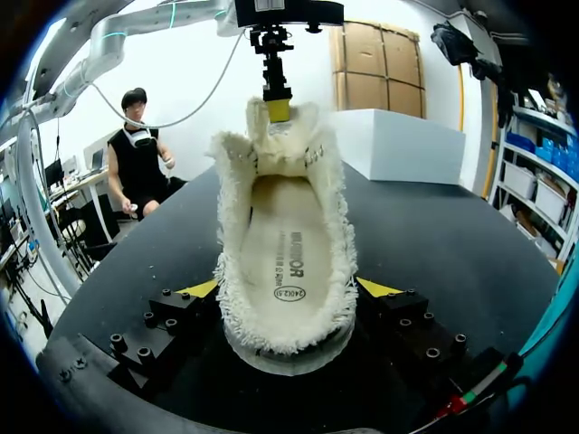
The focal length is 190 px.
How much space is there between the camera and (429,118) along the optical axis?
1.154 m

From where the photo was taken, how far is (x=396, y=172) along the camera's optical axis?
1.138 ft

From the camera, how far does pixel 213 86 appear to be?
1.224 metres

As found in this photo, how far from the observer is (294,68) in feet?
3.865

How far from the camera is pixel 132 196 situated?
3.024 feet

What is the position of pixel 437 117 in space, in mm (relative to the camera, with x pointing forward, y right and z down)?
(1057, 1188, -795)

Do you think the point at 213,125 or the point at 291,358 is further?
the point at 213,125

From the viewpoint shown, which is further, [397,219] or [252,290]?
[397,219]

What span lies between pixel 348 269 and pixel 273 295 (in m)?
0.044

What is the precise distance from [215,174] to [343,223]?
0.393m

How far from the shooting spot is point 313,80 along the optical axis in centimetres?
122.0

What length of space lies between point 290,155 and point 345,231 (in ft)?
0.366

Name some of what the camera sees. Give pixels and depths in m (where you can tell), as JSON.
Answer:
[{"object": "insole", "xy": [282, 258], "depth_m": 0.125}, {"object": "tongue", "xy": [276, 149], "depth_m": 0.184}, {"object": "shoe", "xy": [281, 227]}]

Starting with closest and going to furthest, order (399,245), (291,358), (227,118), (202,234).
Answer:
(291,358)
(399,245)
(202,234)
(227,118)

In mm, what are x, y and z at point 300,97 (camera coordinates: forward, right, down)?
(1289, 76, -917)

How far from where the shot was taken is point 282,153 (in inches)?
7.22

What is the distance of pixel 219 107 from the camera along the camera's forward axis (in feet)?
4.320

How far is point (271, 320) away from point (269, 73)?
0.623 ft
